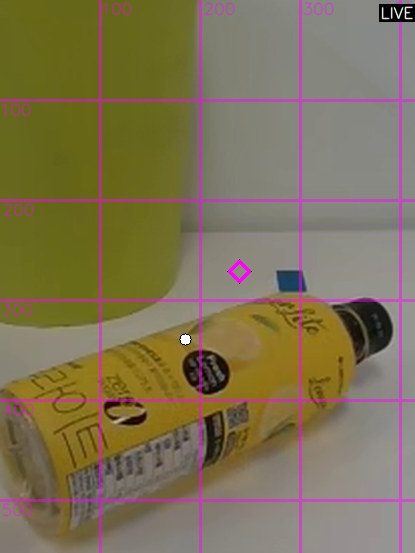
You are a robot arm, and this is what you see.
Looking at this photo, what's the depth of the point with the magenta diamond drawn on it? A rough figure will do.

About 0.58 m.

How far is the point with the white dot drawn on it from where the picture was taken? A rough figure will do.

About 0.34 m.

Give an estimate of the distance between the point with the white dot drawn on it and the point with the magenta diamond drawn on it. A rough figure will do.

About 0.24 m.

